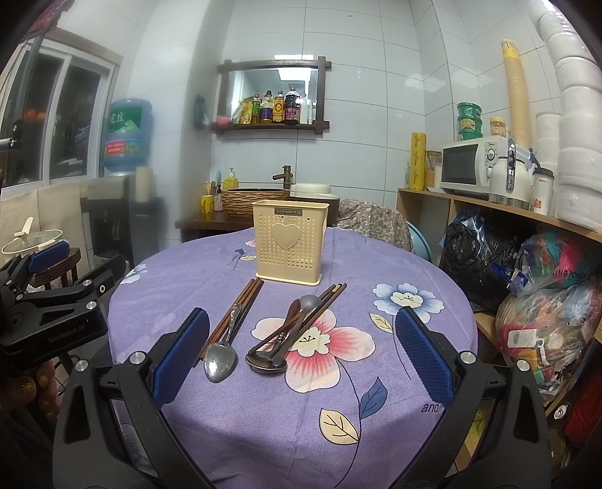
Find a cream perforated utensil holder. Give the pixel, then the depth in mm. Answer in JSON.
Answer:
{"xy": [289, 245], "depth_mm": 436}

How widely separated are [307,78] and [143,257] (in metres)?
1.492

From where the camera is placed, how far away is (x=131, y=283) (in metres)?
0.382

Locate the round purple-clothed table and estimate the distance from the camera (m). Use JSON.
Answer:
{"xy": [395, 395], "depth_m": 0.191}

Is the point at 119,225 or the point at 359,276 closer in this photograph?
the point at 359,276

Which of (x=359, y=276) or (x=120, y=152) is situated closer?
(x=359, y=276)

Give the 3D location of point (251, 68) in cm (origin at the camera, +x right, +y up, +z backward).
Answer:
(-33.9, 119.4, -122.6)

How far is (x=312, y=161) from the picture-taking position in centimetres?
141.8

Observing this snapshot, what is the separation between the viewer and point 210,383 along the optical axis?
20.1 cm

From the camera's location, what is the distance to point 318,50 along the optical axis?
3.936ft

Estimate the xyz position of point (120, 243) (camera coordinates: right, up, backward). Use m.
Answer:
(-0.899, -0.002, -0.891)

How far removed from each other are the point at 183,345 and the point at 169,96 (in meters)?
1.381

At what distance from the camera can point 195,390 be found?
0.188 meters

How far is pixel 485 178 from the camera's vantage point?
676 mm

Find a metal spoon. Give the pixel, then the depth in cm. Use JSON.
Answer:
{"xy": [221, 359], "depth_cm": 23.0}

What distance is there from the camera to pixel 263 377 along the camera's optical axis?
22.1cm

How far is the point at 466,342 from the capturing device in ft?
0.842

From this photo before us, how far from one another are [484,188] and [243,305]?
37.34 inches

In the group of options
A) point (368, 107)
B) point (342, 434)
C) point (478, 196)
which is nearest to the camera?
point (342, 434)

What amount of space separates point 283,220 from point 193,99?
1.151 m

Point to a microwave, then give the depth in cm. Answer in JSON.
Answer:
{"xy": [470, 169], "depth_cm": 78.0}
